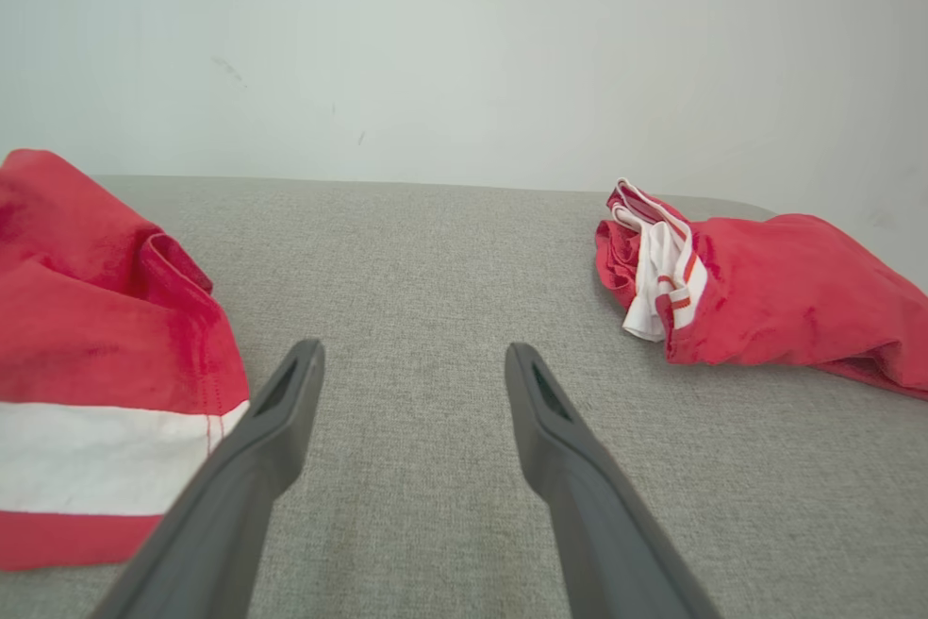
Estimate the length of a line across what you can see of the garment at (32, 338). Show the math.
True size: about 15.5 cm
Endpoints: (32, 151), (32, 566)
Size in the image = 566 - 151 = 415 px
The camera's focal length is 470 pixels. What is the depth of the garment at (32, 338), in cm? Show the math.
Distance from the camera = focal length * true size / size in the image = 470 * 15.5 / 415 = 17.6 cm
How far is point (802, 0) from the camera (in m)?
0.500
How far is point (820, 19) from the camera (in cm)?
50.8
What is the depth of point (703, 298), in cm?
21.4
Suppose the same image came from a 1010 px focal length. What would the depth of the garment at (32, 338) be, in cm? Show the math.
Distance from the camera = focal length * true size / size in the image = 1010 * 15.5 / 415 = 37.7 cm
